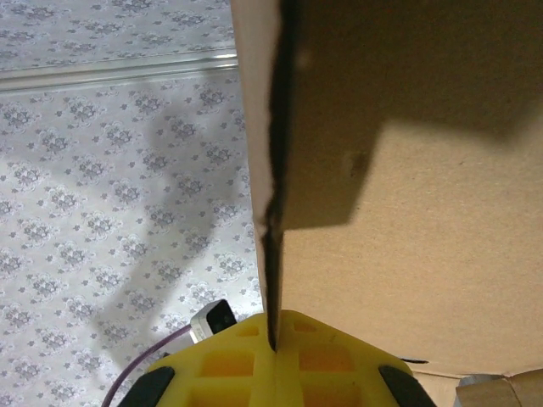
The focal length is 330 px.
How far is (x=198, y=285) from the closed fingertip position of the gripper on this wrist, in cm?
63.6

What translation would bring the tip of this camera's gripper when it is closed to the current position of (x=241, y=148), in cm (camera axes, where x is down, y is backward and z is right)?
(-14.8, -58.7, -6.5)

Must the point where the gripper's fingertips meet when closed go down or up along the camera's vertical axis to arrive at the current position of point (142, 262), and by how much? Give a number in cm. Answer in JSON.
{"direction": "down", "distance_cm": 8.6}

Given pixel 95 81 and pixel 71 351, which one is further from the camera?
pixel 71 351

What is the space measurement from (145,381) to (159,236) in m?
0.658

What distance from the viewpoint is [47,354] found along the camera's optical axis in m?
0.687

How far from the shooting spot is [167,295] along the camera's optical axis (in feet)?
2.272

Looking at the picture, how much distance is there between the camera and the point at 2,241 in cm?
66.9

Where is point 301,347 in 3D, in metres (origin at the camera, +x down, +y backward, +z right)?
(0.032, -0.073, 0.006)

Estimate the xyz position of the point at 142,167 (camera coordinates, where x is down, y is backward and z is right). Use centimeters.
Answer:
(-7.4, -67.2, -26.4)

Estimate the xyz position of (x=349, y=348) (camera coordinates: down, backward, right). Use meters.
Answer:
(0.031, -0.071, 0.017)

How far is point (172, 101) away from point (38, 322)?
53.7 centimetres

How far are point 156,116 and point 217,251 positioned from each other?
0.301 meters

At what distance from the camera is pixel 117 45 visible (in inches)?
22.08

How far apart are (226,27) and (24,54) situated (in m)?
0.349

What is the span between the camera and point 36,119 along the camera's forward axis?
2.148 ft

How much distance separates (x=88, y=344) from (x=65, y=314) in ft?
0.263

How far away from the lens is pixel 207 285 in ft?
2.284

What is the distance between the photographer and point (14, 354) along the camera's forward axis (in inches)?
26.94

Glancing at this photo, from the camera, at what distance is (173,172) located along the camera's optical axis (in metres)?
0.676

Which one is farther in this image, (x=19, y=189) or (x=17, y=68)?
(x=19, y=189)

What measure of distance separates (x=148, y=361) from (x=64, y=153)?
46.5 cm

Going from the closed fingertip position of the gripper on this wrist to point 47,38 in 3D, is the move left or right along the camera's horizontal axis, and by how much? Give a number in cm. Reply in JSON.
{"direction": "left", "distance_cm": 35.2}

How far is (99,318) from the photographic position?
68.8 centimetres
